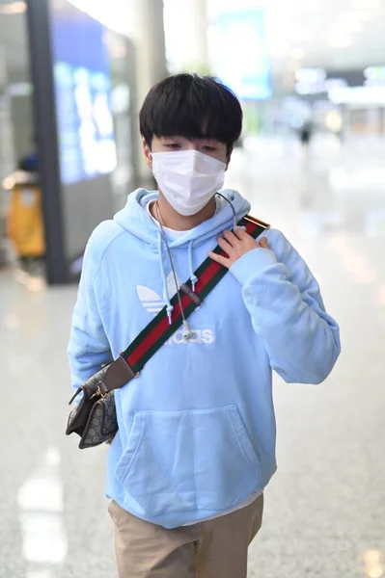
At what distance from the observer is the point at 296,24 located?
1823 centimetres

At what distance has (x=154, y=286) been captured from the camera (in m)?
1.25

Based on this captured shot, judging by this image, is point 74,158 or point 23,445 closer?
point 23,445

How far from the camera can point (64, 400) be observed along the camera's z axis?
3645 mm

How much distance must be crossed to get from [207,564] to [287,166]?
2038 centimetres

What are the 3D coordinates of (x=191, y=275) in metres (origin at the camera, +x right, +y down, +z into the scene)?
(0.00, -0.02, 1.23)

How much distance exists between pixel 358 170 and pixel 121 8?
30.0 feet

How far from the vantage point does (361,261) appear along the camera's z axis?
689 cm

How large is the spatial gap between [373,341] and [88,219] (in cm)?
358

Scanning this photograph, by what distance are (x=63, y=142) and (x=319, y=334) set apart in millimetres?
5300

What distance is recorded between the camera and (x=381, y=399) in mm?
3533

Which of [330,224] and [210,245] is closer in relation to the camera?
[210,245]

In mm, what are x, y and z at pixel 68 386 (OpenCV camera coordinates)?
(-703, 557, 3854)

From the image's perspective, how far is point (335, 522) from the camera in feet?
7.95

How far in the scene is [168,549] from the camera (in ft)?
4.37

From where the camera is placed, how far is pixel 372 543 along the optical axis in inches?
90.4

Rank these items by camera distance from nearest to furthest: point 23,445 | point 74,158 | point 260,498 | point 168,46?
point 260,498 < point 23,445 < point 74,158 < point 168,46

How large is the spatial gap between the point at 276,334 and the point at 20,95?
1234 cm

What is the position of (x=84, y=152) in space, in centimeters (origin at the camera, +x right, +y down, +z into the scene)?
(-108, -137, 680)

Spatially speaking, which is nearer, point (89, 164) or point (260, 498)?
point (260, 498)

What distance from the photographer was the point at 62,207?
20.0 feet

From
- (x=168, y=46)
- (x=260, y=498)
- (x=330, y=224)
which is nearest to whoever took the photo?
(x=260, y=498)

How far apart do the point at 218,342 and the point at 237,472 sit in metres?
0.27
